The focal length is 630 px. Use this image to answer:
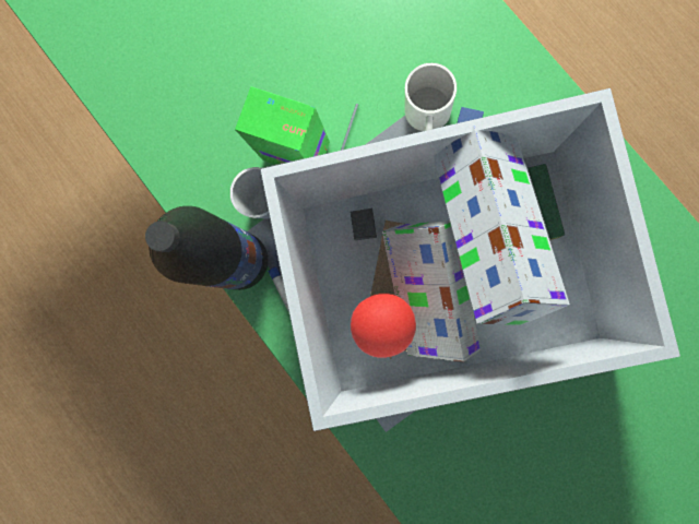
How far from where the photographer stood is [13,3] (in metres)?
1.000

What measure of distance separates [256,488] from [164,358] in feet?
1.507

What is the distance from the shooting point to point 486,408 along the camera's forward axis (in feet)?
2.925

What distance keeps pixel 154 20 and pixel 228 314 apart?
1.009 meters

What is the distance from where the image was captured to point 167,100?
3.170ft

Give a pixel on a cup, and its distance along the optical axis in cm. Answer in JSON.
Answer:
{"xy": [250, 193], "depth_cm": 92.0}

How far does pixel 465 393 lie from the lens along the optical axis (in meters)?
0.680

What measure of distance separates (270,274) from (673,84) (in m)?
1.446

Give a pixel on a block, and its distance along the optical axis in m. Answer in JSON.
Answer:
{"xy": [363, 224], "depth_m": 0.898}

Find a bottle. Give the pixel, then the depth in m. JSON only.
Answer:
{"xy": [205, 250], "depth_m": 0.679}

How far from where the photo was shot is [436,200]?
916 millimetres

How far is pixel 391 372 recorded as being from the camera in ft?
2.960

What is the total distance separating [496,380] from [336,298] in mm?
303

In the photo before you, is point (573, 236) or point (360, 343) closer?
point (360, 343)

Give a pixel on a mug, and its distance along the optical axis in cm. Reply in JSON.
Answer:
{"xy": [429, 95], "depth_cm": 92.8}

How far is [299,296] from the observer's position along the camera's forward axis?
0.715m

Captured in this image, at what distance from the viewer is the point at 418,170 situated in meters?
0.844

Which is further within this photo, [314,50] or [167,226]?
[314,50]

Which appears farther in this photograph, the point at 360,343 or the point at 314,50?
the point at 314,50

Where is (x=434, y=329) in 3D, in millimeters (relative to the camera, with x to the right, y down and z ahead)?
(107, 85, 792)

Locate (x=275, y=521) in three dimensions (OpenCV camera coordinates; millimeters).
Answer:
(-209, 735, 1777)
